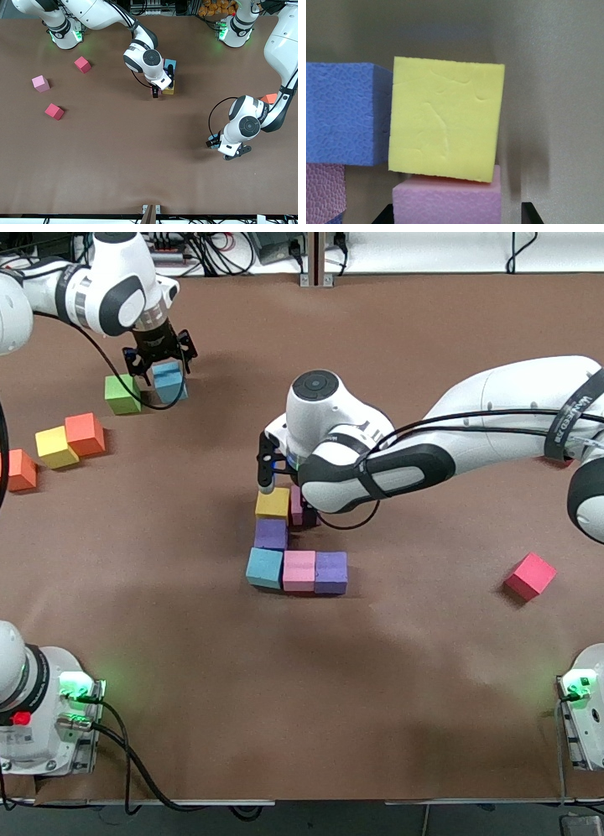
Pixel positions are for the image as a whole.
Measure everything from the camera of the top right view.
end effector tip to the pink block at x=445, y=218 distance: 2 in.
